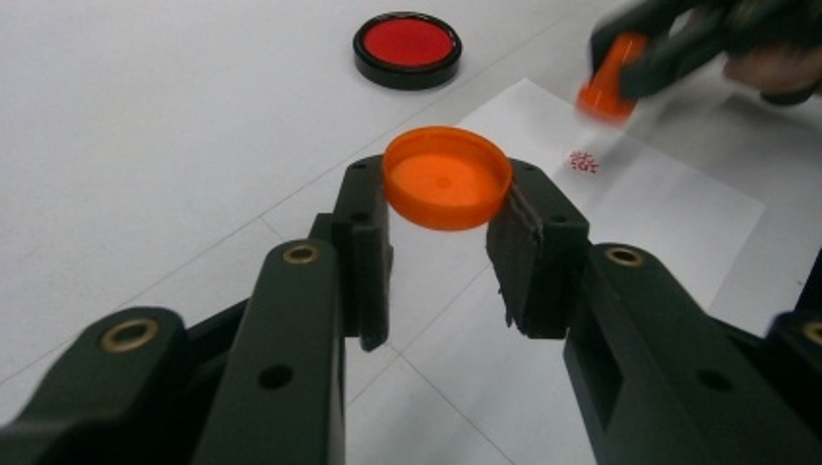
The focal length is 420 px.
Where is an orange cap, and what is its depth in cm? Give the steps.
Pixel: (446, 177)
Edge pixels: (384, 178), (510, 178)
Apparent span = 510 - 384 = 126 px
True span ≈ 3.1 cm
Depth = focal length · true span / apparent span = 420 · 3.1 / 126 = 10.3 cm
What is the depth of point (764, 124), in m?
0.252
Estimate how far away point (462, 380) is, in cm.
15.3
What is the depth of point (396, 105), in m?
0.244
